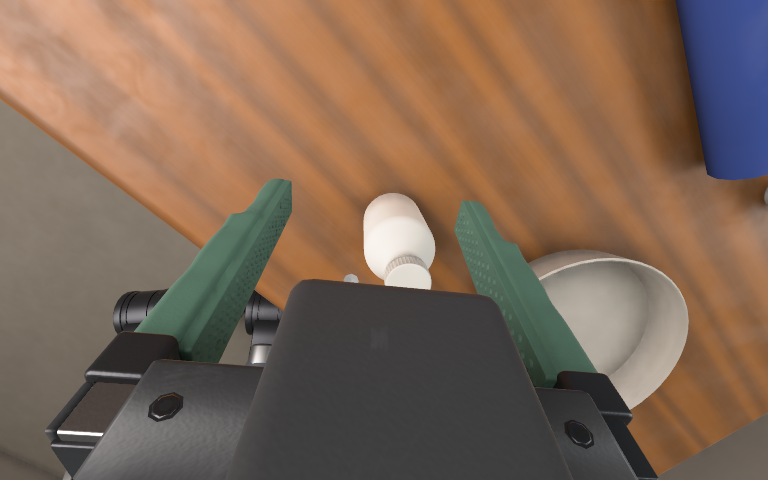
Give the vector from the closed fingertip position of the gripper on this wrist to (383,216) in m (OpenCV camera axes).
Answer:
(0.003, -0.003, 0.118)

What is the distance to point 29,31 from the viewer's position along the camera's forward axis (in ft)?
0.932

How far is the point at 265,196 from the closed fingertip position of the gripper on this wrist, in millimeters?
52

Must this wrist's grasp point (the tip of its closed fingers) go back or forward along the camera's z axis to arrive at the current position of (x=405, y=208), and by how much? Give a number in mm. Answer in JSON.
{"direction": "forward", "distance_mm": 132}

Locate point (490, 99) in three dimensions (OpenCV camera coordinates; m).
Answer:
(0.100, -0.132, 0.325)

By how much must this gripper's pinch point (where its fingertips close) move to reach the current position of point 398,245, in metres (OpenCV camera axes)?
(0.015, 0.021, 0.089)

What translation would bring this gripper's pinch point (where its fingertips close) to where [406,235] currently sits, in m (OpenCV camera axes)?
(0.021, 0.013, 0.095)

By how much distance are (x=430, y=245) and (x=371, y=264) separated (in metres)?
0.050

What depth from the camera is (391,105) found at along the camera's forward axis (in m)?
0.322

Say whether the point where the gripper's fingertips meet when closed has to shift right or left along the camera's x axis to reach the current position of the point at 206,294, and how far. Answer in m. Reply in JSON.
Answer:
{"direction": "left", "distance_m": 0.042}

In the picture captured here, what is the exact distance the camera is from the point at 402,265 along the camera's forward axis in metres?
0.228

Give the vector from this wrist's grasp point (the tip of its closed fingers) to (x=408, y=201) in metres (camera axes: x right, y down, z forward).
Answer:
(0.027, -0.020, 0.162)

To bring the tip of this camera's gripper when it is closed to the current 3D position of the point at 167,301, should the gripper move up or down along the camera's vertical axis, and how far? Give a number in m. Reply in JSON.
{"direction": "down", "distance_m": 0.032}

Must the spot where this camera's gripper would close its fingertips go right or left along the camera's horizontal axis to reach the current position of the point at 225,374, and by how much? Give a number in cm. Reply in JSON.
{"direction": "left", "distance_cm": 2.4}

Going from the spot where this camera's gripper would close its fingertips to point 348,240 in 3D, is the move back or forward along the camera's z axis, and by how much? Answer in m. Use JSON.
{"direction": "forward", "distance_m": 0.201}

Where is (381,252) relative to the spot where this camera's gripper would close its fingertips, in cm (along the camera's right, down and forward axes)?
(0.2, 2.6, 9.5)

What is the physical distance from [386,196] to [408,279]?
0.418ft

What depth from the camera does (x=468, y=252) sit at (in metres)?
0.146

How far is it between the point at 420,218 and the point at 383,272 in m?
0.059

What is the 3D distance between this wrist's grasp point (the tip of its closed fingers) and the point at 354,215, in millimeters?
193
